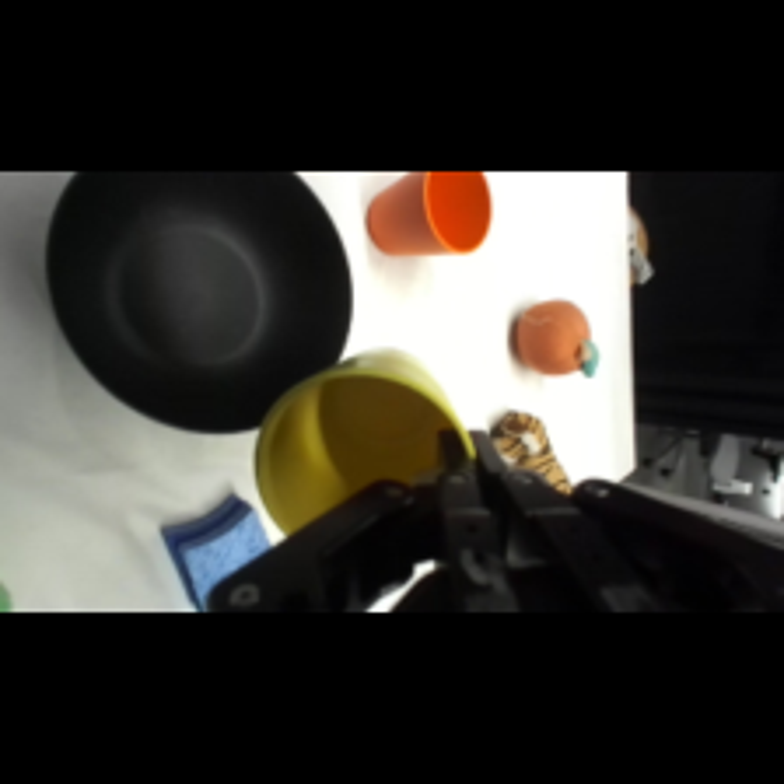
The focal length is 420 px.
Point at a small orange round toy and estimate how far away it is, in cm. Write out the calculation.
Position in the image: (554, 334)
Endpoints: (554, 302), (554, 372)
Span in the image = 372 - 302 = 70 px
True span ~ 8.1 cm
Distance = focal length * true span / span in the image = 420 * 8.1 / 70 = 48.6 cm
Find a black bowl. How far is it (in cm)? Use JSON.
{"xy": [197, 295], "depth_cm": 29.5}
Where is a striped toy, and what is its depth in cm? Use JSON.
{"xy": [526, 446], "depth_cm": 48.8}
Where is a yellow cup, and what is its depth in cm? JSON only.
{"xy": [355, 439], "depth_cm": 20.3}
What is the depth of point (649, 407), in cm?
104.5
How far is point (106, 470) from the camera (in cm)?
27.2
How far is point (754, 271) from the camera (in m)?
1.001
